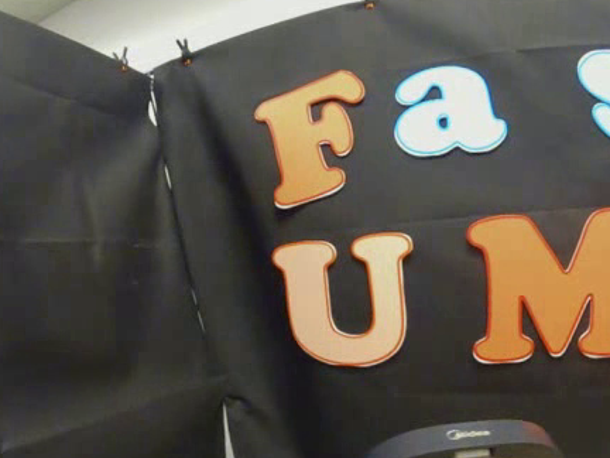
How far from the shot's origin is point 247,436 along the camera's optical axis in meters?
1.08

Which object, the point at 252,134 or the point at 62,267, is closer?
the point at 62,267

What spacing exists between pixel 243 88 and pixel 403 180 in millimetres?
543

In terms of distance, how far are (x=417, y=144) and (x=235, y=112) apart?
51.0 centimetres

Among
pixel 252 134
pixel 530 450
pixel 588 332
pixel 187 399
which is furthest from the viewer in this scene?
pixel 252 134

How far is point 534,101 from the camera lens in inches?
32.11

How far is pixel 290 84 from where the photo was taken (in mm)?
1109

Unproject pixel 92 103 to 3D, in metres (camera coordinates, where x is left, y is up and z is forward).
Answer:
(0.510, 0.369, 0.993)

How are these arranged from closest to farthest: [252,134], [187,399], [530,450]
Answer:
[530,450] < [187,399] < [252,134]

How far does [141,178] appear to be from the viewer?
1104 millimetres

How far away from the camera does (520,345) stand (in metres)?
0.77

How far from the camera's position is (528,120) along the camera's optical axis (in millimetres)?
817

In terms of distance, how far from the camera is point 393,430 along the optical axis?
2.941 feet

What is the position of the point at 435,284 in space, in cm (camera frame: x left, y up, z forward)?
(-26.2, -12.0, 86.6)

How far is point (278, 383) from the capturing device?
110.9 centimetres

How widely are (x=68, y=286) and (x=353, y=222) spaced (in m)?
0.60

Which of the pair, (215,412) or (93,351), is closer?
(93,351)

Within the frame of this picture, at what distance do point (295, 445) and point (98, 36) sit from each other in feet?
6.14

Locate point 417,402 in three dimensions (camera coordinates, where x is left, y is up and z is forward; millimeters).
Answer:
(-247, -405, 868)

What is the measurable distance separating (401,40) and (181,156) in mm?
682

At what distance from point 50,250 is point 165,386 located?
0.44 m

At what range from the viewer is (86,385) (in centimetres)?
71.3

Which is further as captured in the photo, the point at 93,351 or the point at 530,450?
the point at 93,351
